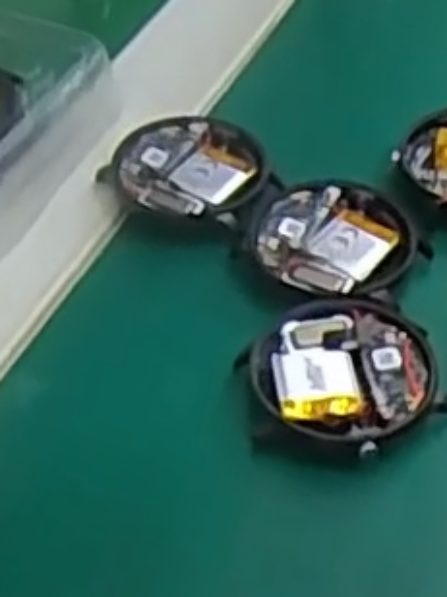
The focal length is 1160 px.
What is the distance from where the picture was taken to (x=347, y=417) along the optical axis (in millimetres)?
274

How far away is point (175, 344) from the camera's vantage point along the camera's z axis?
0.984 ft

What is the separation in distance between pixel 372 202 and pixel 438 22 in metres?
0.477

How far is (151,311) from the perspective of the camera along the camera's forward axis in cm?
30.9

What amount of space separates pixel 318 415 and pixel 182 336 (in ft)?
0.151

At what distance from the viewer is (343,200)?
32.8 cm

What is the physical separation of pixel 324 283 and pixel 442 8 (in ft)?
1.653

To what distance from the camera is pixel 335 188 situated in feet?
1.072

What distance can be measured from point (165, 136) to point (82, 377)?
88 mm

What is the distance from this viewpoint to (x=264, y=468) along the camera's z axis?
27.0 cm

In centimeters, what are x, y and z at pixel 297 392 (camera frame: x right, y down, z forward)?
(1.8, 2.2, 27.8)

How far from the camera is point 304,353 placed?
287 millimetres

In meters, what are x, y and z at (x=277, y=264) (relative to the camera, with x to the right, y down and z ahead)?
(0.015, -0.009, 0.309)

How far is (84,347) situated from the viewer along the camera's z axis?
0.300 metres

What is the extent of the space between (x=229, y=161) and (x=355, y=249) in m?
0.052

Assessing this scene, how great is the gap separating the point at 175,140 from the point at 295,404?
0.105m

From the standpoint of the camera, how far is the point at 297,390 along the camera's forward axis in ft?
0.913

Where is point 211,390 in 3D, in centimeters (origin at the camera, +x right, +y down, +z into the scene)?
(-0.3, 2.3, 28.7)
